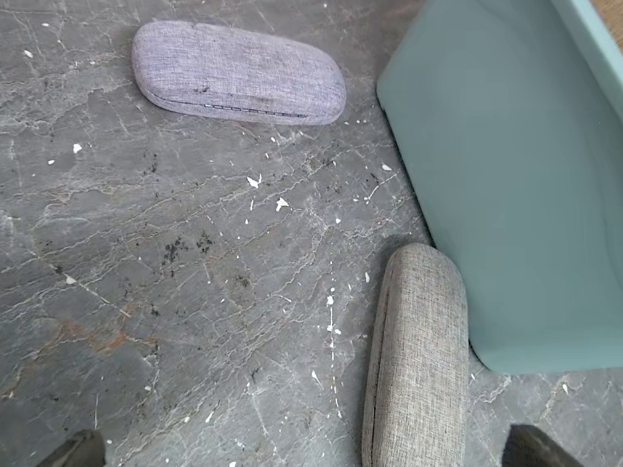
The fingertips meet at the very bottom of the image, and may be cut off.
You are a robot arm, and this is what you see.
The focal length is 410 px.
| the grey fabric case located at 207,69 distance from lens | 273 mm |
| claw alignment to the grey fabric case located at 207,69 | left: 65 mm, up: 52 mm |
